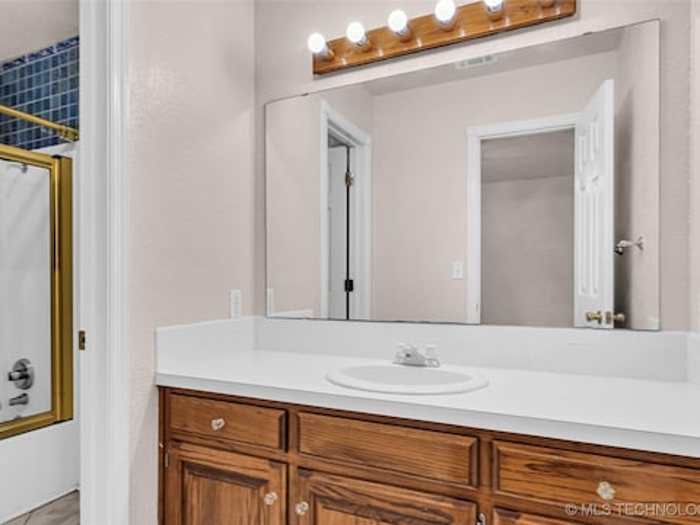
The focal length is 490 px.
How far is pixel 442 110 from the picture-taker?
1.81 metres

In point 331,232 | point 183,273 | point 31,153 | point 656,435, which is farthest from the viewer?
point 31,153

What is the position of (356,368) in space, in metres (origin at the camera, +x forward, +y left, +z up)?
(1.63, -0.02, -0.35)

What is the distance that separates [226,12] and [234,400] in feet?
4.89

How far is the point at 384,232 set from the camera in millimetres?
1903

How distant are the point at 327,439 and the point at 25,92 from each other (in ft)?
9.09

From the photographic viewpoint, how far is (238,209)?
6.46 feet

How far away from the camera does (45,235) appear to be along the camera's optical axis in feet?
7.93

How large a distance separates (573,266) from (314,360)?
94cm

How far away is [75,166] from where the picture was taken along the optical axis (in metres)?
2.52

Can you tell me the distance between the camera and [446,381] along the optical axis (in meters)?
1.54

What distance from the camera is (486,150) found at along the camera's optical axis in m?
1.75

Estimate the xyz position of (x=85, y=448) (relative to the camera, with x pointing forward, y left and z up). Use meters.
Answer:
(1.45, 0.81, -0.57)

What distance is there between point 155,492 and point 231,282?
2.56 ft

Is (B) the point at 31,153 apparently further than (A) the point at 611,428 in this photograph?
Yes

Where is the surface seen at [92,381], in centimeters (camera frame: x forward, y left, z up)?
(145, 79, -36)

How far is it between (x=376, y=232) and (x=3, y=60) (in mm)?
2562

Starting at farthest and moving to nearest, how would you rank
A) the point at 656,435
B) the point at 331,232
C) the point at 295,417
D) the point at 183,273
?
the point at 331,232
the point at 183,273
the point at 295,417
the point at 656,435

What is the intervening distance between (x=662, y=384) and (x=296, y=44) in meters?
1.78

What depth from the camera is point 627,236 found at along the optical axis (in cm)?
154

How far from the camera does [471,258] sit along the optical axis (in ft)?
5.82

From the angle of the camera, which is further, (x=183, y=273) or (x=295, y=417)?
(x=183, y=273)
